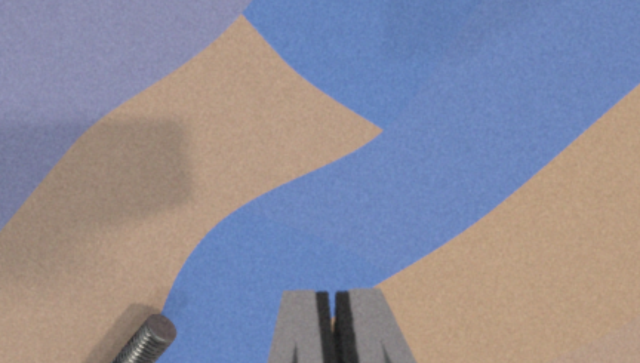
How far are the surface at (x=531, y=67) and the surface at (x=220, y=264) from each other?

0.058 m

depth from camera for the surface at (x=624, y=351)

0.183 m

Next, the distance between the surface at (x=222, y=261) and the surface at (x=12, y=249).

0.035 m

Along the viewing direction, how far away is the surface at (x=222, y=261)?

0.165 m

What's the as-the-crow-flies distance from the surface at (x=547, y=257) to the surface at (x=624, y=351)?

0.028 m

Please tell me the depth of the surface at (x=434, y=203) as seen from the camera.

0.160 m

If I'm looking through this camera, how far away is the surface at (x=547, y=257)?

0.169 m

